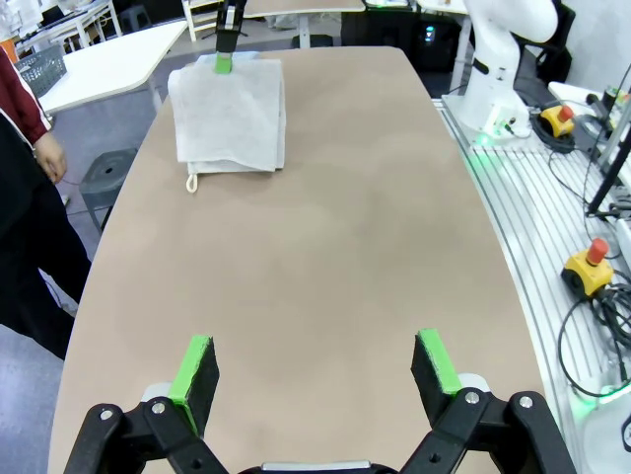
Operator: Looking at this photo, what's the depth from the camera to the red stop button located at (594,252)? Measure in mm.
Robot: Around 502 mm.
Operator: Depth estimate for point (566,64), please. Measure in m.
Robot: Roughly 2.21 m from the viewpoint.
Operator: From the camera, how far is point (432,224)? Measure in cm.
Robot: Approximately 49 cm.
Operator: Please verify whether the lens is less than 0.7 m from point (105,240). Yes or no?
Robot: Yes
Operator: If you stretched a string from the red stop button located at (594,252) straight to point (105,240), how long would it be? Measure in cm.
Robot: roughly 83 cm
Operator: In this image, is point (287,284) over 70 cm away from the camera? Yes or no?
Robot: No
